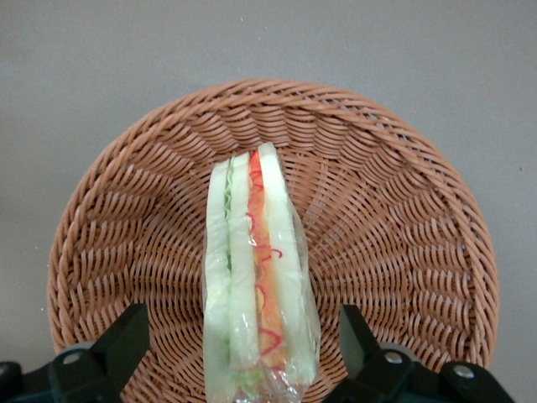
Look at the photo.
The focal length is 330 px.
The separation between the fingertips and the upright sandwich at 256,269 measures 2 centimeters.
